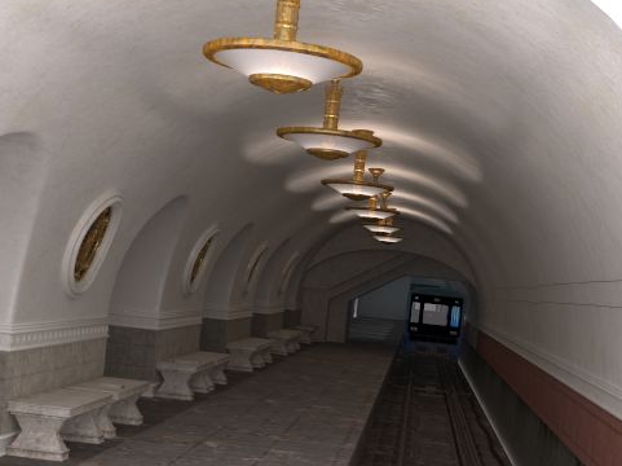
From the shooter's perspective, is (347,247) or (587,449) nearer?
(587,449)

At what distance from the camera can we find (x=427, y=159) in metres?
17.3

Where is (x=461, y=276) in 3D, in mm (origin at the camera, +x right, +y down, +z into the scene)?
(4852, 1403, 37032)

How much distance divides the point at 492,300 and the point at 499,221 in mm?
10784

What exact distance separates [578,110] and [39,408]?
18.6 feet

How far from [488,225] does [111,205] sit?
9.52 metres

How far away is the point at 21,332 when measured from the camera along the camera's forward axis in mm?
10801

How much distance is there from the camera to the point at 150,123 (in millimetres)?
11388

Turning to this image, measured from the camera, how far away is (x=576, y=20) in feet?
21.0

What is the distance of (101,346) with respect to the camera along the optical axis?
44.9 feet

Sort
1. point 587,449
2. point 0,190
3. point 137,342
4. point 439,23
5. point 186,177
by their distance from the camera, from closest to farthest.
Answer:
point 439,23 → point 0,190 → point 587,449 → point 186,177 → point 137,342

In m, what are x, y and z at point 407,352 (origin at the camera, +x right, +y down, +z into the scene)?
(3.66, 4.51, 43.05)

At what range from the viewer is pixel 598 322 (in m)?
11.4

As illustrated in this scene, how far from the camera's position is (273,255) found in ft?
92.4

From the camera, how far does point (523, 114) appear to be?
9725mm

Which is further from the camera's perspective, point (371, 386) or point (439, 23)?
point (371, 386)

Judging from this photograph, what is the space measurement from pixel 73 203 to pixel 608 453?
5620 mm

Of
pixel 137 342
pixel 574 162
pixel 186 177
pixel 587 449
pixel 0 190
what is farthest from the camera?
pixel 137 342

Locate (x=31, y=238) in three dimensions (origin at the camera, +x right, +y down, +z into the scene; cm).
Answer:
(-257, 6, 1058)

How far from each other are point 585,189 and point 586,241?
1.35 metres

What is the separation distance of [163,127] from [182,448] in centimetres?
337

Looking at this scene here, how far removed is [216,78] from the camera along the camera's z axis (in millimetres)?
11069

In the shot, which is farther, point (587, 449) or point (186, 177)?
point (186, 177)
